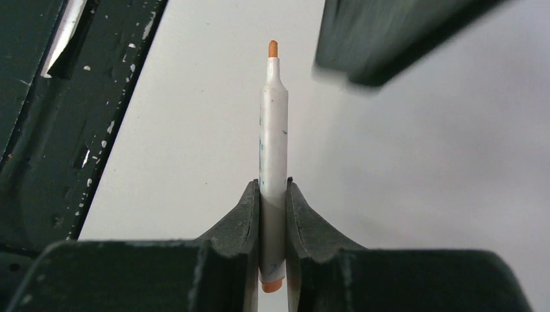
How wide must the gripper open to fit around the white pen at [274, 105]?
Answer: 1.2 centimeters
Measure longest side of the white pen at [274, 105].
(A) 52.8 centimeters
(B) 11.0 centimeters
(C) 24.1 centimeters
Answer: B
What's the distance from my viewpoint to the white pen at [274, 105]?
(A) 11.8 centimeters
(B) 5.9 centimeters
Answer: A
